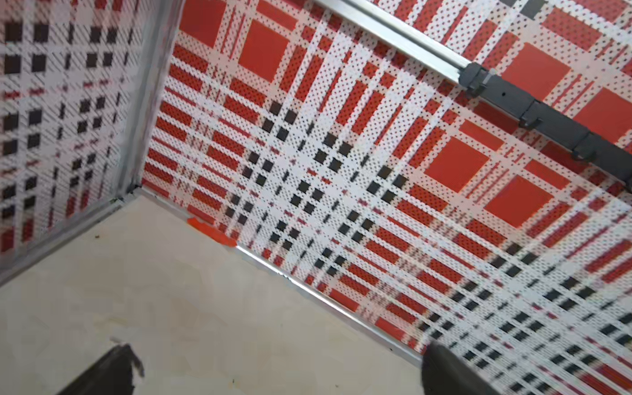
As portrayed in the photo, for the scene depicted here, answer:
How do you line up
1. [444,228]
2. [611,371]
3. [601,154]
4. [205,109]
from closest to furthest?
[601,154] → [205,109] → [444,228] → [611,371]

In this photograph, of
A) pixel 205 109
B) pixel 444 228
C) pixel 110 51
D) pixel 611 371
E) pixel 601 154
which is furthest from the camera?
pixel 611 371

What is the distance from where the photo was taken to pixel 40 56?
0.317m

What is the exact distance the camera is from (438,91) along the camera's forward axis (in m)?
0.489

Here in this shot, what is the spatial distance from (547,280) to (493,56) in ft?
1.256

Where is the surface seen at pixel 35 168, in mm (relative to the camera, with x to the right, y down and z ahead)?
(-403, -39, 386)

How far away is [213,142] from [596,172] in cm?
62.0

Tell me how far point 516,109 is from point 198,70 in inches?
19.53

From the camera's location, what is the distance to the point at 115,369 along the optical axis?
0.080 m

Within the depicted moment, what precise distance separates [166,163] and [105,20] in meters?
0.276

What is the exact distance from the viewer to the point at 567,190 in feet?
1.717

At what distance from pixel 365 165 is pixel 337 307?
29.3 centimetres

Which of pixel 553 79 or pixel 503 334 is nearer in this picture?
pixel 553 79

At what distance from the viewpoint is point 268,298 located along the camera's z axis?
21.91 inches

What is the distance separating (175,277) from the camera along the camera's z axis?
48.3cm

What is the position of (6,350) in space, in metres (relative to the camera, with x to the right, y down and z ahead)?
(-0.343, 0.160, 0.298)

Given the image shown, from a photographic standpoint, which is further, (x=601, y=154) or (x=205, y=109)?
(x=205, y=109)

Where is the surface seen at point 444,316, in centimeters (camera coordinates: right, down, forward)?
(25.7, 22.8, 67.1)

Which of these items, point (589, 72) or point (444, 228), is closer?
point (589, 72)

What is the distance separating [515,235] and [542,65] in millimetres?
259

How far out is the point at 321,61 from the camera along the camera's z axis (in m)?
0.492

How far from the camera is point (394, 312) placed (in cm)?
68.9

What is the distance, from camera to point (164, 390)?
35.8 cm
